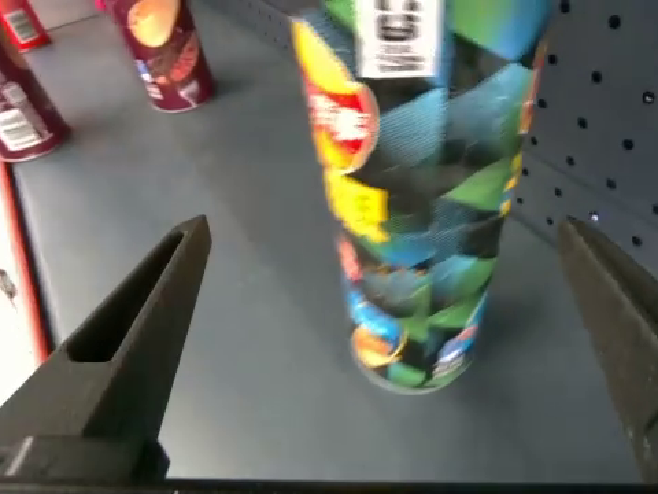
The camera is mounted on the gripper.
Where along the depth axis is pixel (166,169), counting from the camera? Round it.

~0.39m

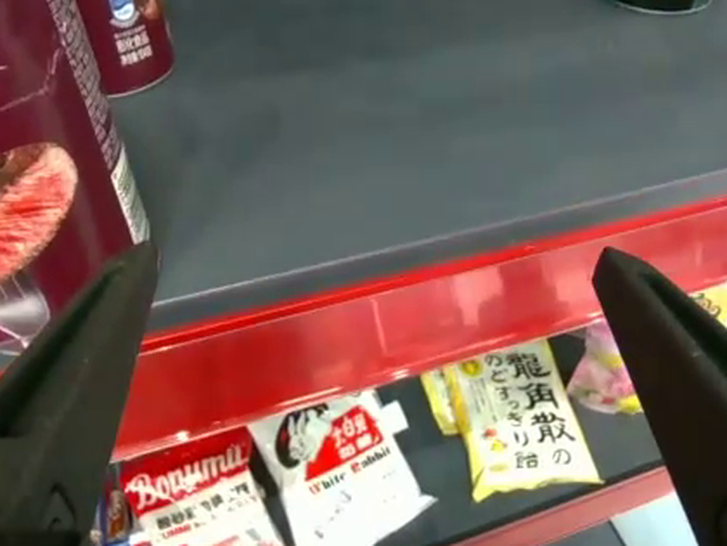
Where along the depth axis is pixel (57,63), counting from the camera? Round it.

~0.11m

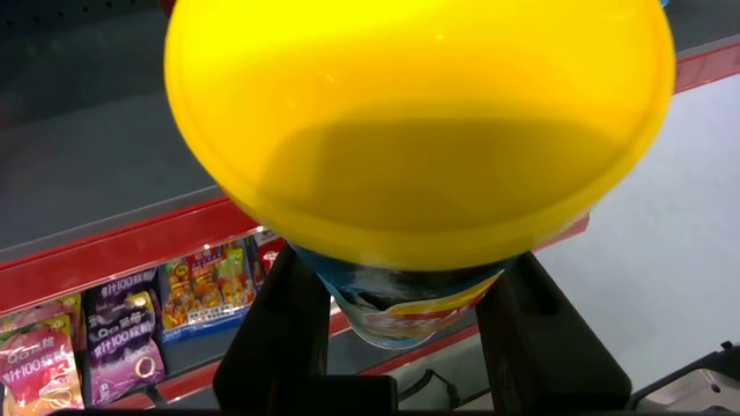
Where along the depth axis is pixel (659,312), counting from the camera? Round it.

~1.24m

